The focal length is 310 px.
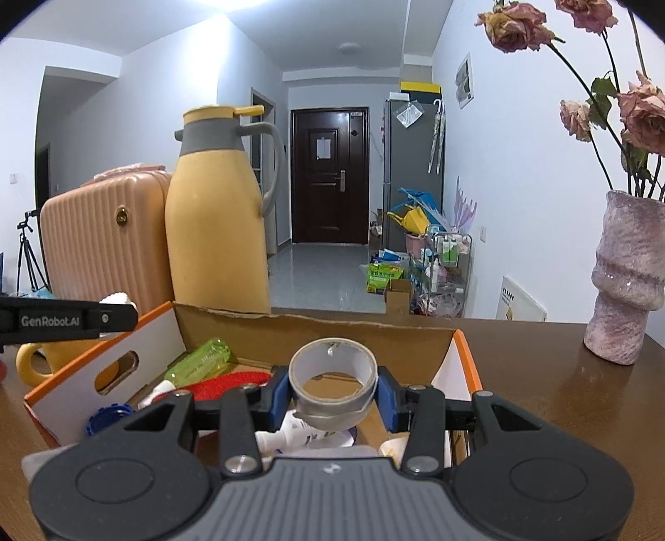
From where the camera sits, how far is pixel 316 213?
4.43 metres

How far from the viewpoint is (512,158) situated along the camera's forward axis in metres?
1.10

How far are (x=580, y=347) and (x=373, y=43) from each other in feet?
12.44

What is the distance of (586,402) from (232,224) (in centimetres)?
47.1

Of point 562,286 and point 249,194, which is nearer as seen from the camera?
point 249,194

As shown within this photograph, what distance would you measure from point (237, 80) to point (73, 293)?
300.8 centimetres

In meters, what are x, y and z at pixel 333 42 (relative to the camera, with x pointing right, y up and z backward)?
(-0.005, 2.992, -2.654)

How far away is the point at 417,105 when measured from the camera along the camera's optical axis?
2.34m

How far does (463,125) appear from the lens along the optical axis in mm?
1784

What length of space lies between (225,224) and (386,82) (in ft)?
14.81

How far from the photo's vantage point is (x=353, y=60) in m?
3.17

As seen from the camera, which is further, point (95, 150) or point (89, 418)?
point (95, 150)

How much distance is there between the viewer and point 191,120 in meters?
0.32

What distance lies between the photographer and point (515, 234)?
1149 mm

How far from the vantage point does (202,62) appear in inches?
77.45

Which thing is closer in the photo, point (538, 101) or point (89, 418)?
point (89, 418)

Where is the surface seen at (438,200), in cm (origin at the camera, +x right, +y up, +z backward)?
(96.7, 92.1, -263.3)

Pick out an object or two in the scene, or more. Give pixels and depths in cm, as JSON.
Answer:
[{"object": "blue cap", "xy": [106, 416], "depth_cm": 21.2}, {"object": "green bottle", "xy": [199, 360], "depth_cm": 29.7}, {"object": "grey tape roll", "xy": [332, 385], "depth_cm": 30.9}, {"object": "brown table", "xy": [540, 375], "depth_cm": 31.0}]
